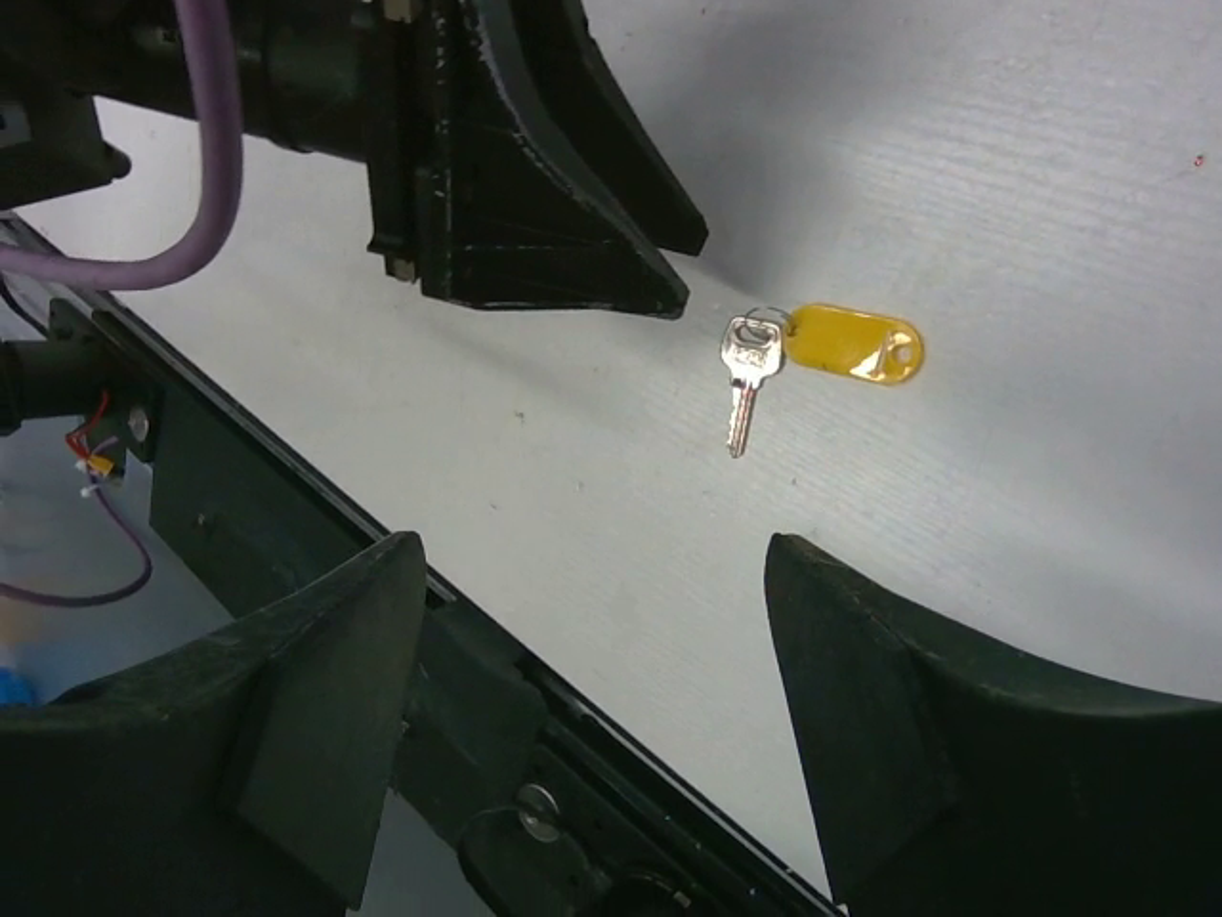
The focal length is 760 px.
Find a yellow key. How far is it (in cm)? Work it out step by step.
Location: (875, 348)
Endpoints: (785, 330), (924, 358)
Size in pixels = √((924 − 785)² + (358 − 330)²) = 142 px
Physical size ≈ 4.9 cm
Depth = focal length × physical size ÷ size in pixels = 760 × 4.9 ÷ 142 = 26.2 cm
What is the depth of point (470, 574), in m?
0.39
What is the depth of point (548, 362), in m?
0.34
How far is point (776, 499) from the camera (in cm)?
28.4
